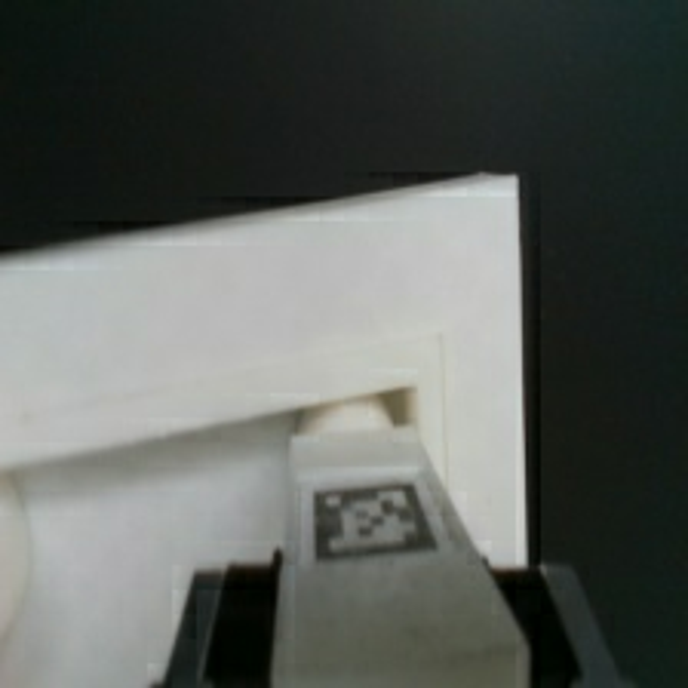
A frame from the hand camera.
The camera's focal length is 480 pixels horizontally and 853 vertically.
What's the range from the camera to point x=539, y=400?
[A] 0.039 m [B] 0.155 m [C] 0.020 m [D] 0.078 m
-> [B]
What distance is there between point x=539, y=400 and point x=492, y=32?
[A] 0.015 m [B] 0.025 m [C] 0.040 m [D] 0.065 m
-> [D]
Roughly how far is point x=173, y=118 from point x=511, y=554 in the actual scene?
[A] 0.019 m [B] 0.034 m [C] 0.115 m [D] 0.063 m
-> [C]
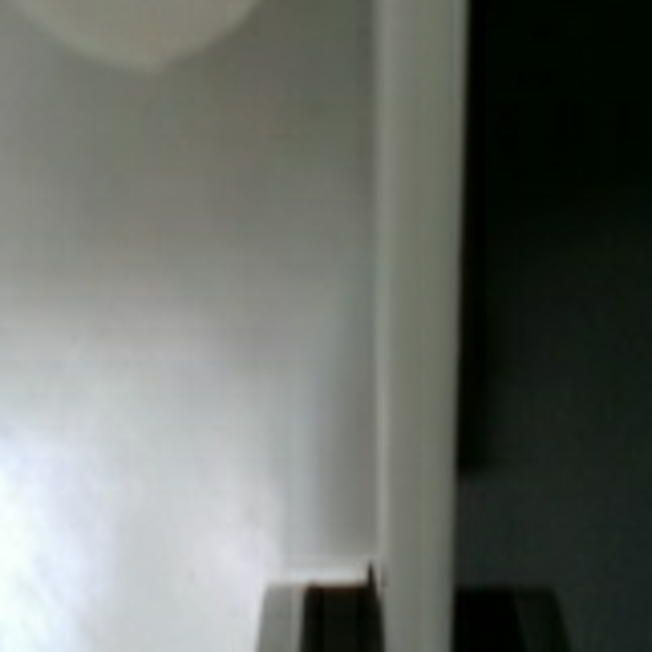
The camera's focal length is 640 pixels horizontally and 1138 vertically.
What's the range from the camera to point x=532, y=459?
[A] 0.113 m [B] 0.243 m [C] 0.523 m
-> [A]
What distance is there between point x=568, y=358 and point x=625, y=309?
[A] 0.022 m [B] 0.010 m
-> [B]
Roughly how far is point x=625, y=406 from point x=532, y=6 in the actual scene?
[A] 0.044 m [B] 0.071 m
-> [A]
